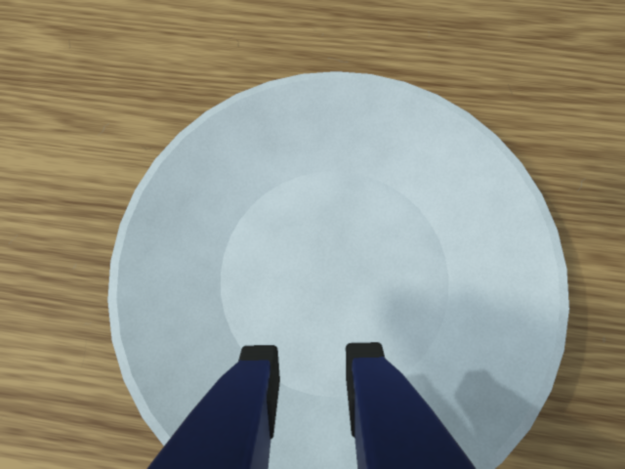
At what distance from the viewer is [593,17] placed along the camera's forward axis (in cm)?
20.6

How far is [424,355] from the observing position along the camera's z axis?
15.9 cm

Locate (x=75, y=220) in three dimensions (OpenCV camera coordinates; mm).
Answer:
(-102, -6, 183)

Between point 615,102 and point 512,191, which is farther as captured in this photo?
point 615,102

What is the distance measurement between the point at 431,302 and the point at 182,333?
0.09m

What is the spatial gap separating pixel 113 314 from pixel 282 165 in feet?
0.28

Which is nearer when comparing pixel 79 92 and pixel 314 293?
pixel 314 293

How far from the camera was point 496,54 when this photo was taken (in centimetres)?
20.1

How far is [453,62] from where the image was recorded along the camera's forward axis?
0.659 ft

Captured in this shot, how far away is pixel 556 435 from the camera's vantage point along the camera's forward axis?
0.505 feet

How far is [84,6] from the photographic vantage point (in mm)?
216

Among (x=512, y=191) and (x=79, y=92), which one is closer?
(x=512, y=191)

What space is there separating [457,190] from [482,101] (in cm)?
5.3

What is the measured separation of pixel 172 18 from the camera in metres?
0.21

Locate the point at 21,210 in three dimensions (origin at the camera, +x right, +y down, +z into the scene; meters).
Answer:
(-0.126, -0.010, 0.185)

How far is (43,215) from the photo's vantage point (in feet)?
0.60

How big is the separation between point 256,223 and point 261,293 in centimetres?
2.9
